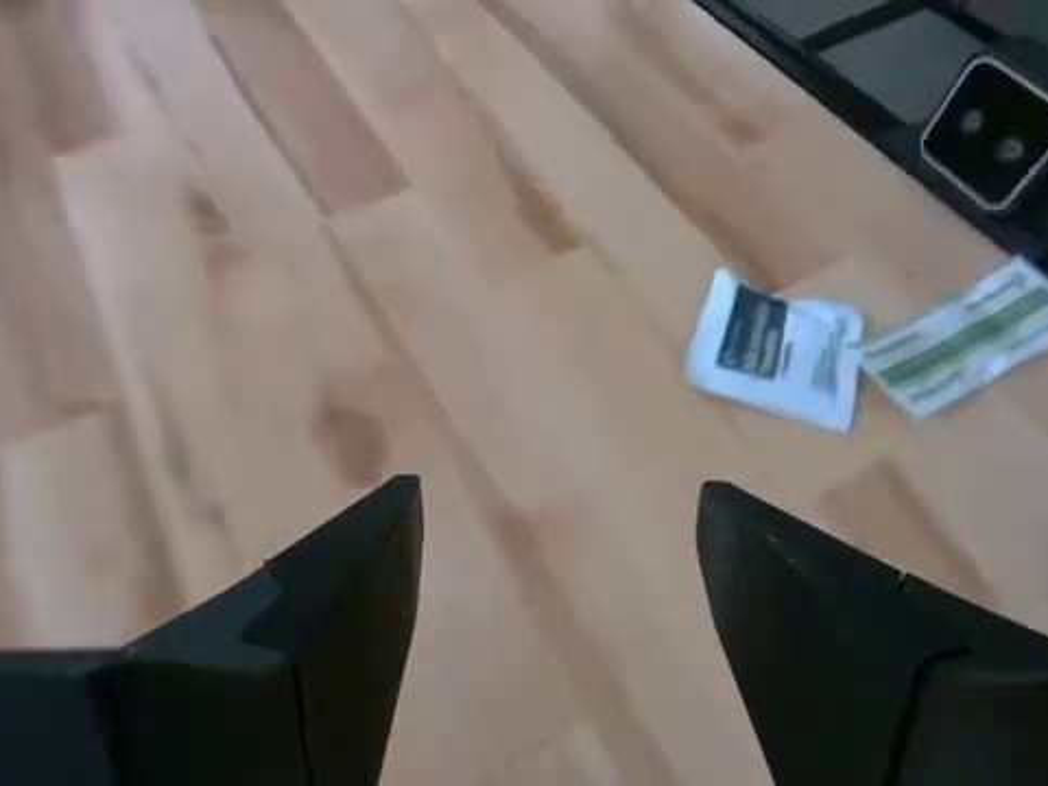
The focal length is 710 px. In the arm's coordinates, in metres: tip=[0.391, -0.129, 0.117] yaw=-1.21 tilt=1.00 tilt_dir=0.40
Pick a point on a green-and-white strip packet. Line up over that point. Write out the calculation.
Green-and-white strip packet: pixel (1016, 317)
Spot straight below the gripper: (573, 698)
Error right in the image: about 0.167 m
Error up in the image: about 0.125 m
Image right, in the arm's axes = (cos(yaw), sin(yaw)) = (cos(-1.21), sin(-1.21)) = (0.353, -0.936)
Image up, in the arm's axes = (-sin(yaw), cos(yaw)) = (0.936, 0.353)
Move = error right * image right + error up * image up = 0.167 * (0.353, -0.936) + 0.125 * (0.936, 0.353) = (0.176, -0.112) m
Goal = tip + move = (0.391, -0.129) + (0.176, -0.112) = (0.567, -0.241) m
Length of the move = sqrt(0.176^2 + (-0.112)^2) = 0.209 m
Lined up to begin with (within 0.02 m)? 0.209 >= 0.02, so no
